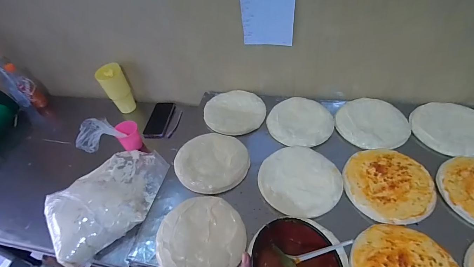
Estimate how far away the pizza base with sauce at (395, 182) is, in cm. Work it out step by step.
Edge pixels: (344, 187), (435, 187)
True span parallel to the image plane ≈ 22.5 cm
Span in pixels = 435 − 344 = 91 px
Focal length ≈ 260 px
Distance = focal length × true span ÷ span in pixels = 260 × 22.5 ÷ 91 = 64.3 cm
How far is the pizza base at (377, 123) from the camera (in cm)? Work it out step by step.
Edge pixels: (335, 123), (409, 123)
True span parallel to the image plane ≈ 22.0 cm
Span in pixels = 409 − 335 = 74 px
Distance = focal length × true span ÷ span in pixels = 260 × 22.0 ÷ 74 = 77.3 cm
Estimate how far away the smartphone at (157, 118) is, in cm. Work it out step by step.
Edge pixels: (168, 102), (152, 137)
True span parallel to the image plane ≈ 14.8 cm
Span in pixels = √((168 − 152)² + (137 − 102)²) = 38 px
Distance = focal length × true span ÷ span in pixels = 260 × 14.8 ÷ 38 = 101.3 cm
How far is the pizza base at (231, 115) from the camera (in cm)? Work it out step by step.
Edge pixels: (203, 112), (266, 112)
True span parallel to the image plane ≈ 20.9 cm
Span in pixels = 266 − 203 = 63 px
Distance = focal length × true span ÷ span in pixels = 260 × 20.9 ÷ 63 = 86.3 cm
